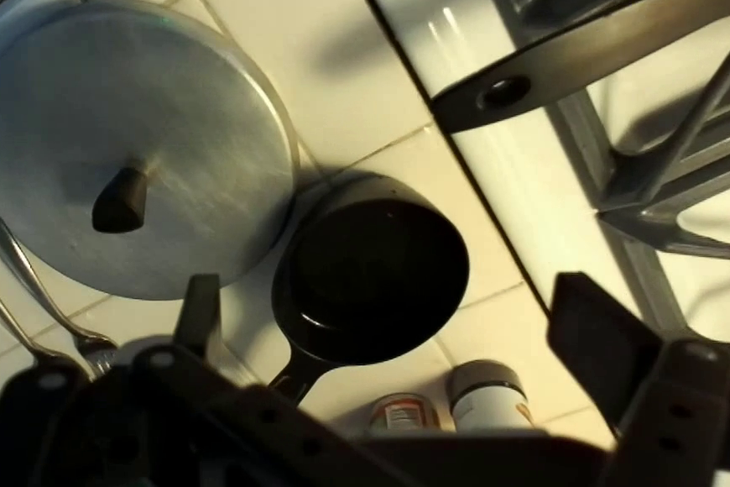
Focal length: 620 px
What width must the gripper clear to close on the long black handle seen at 118,213, in cm?
=> ~2.0cm
What width must the gripper clear to close on the black pan seen at 375,266, in cm?
=> ~9.6cm
distance from camera to the black pan seen at 375,266, in cm?
=> ~30.4cm
